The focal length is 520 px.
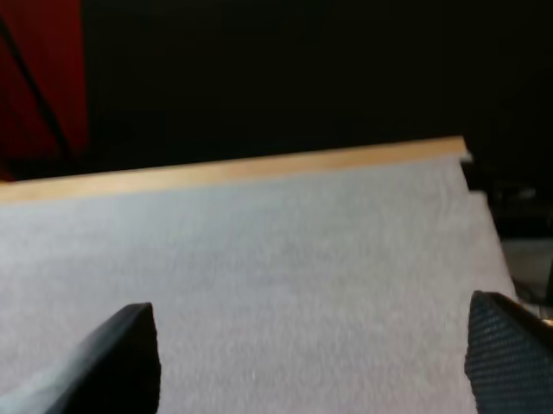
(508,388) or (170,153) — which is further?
(170,153)

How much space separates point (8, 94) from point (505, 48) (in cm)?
122.9

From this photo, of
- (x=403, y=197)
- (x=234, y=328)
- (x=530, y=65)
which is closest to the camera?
(x=234, y=328)

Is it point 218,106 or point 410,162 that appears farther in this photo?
point 218,106

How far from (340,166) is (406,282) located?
256mm

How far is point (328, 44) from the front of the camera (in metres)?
1.229

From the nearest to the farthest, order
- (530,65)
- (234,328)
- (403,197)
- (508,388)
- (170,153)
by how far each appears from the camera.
(508,388), (234,328), (403,197), (530,65), (170,153)

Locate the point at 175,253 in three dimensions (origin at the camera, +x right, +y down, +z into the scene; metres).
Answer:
(-0.147, 0.053, 0.726)

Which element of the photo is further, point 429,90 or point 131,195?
point 429,90

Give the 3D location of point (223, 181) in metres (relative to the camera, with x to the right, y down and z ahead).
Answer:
(-0.094, -0.053, 0.834)

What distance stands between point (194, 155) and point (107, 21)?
39.2 centimetres

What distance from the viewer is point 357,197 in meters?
0.753

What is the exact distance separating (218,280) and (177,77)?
80.7cm

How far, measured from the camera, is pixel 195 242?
2.416 feet

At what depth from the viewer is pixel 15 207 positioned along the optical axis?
87.7 centimetres

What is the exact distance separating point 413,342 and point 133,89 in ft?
3.513

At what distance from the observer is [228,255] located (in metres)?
0.706

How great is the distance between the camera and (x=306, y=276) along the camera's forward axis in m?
0.655

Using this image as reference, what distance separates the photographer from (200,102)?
1.361 metres

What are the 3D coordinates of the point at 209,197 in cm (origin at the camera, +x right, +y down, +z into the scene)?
(-11.3, -2.8, 81.0)

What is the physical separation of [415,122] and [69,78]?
895 millimetres

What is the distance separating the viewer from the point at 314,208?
2.459ft

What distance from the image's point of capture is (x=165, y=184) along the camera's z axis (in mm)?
855
